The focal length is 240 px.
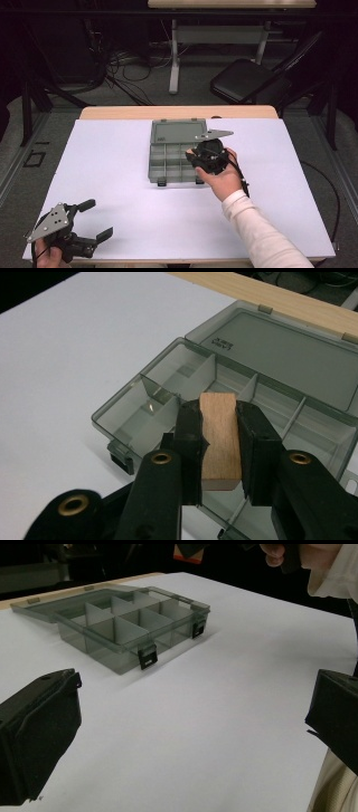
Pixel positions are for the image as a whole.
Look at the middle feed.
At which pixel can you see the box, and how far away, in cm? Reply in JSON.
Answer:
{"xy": [272, 404], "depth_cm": 24.8}

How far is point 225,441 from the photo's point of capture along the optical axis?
0.082 metres

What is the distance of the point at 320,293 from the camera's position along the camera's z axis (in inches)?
56.30

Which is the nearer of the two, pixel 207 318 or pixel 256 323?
pixel 256 323

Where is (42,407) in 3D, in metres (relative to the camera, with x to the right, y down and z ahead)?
(-0.156, 0.002, 0.289)

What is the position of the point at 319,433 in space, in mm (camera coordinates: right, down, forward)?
(136, 26, 225)

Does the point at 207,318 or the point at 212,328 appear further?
the point at 207,318

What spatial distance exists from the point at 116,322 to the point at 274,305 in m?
0.245

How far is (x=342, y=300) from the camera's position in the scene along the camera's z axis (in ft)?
4.456

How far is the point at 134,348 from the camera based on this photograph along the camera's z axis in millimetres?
328

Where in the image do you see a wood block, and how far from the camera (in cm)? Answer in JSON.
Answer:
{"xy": [220, 439], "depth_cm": 8.3}

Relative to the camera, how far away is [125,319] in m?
0.366

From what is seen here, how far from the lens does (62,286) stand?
43.9cm

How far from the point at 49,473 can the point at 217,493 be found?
160mm

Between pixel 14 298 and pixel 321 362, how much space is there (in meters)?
0.954

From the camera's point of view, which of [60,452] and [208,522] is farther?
[60,452]

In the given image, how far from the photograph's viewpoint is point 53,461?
24.8 cm

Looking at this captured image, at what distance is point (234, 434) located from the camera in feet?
0.274

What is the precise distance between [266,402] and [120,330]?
8.99 inches
